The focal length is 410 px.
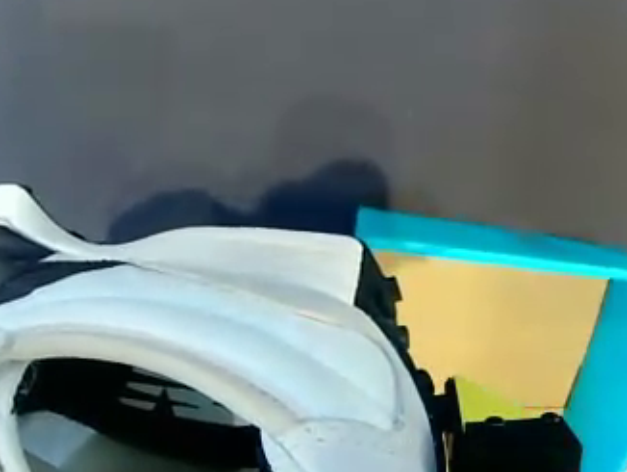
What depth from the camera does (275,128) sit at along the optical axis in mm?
379

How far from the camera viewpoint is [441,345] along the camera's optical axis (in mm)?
405

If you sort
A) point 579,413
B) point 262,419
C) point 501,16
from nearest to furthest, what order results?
point 262,419 → point 501,16 → point 579,413

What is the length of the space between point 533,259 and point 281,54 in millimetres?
289

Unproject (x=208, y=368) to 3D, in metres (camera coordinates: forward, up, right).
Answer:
(0.078, -0.026, -0.022)

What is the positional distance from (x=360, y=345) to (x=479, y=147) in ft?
1.09

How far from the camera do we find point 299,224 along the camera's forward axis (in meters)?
0.40

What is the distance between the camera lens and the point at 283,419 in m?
0.07

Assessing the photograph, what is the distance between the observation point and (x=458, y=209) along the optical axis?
37.7 cm

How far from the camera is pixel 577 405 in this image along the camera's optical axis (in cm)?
38.4

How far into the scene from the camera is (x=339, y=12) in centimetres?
34.8

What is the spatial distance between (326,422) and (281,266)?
2.12 inches

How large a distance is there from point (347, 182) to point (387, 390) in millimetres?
315

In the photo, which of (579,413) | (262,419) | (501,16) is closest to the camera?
(262,419)

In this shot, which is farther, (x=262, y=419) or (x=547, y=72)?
(x=547, y=72)

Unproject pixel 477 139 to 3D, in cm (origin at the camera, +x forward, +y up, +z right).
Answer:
(36.0, 9.4, 15.6)

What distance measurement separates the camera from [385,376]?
0.269ft

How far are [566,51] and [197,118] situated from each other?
0.38 metres

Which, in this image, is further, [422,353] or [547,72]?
[422,353]

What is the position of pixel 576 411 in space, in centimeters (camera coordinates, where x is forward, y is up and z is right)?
(38.5, -22.2, 30.6)

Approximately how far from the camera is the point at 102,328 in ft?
0.27

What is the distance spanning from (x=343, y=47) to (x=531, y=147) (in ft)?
0.70
